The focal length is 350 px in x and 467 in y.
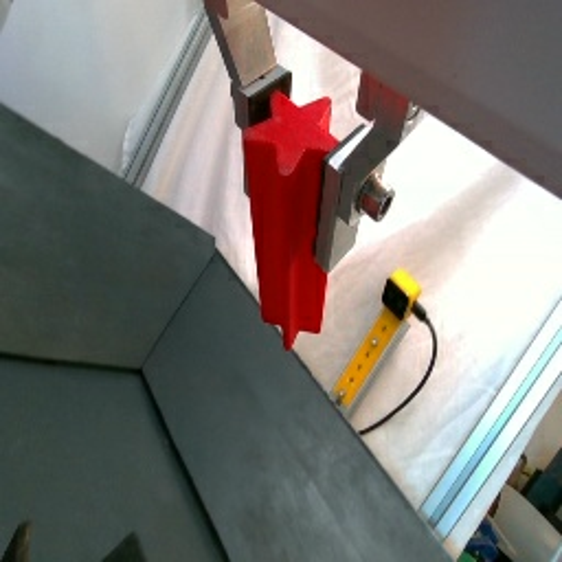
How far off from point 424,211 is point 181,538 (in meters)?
0.50

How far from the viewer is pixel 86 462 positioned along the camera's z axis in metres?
0.35

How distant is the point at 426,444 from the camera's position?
0.50 m

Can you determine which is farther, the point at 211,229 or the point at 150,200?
the point at 211,229

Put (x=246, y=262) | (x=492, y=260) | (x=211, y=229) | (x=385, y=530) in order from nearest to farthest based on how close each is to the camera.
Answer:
(x=385, y=530) < (x=492, y=260) < (x=246, y=262) < (x=211, y=229)

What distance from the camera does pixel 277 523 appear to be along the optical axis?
399 mm

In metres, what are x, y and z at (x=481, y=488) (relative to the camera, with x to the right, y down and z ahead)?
(0.267, 0.198, 0.438)

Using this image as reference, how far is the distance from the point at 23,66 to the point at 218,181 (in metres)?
0.49

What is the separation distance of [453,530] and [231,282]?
431 mm

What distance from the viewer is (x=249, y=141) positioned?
4.64 inches

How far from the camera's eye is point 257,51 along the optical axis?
0.419 feet

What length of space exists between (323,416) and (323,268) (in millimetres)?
383

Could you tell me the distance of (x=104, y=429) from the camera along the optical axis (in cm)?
39.9

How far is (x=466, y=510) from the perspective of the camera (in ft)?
1.44

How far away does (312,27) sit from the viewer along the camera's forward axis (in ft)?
0.28

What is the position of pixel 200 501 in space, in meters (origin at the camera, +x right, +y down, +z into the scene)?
(-0.088, 0.197, 0.411)

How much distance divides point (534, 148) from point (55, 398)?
1.470 feet

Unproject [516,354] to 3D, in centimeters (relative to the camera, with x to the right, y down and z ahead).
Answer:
(33.4, 7.3, 46.8)

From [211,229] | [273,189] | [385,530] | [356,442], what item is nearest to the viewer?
[273,189]

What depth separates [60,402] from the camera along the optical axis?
0.38 meters

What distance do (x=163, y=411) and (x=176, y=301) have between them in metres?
0.15

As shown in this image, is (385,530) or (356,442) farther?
(356,442)

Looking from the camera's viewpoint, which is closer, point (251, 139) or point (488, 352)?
point (251, 139)
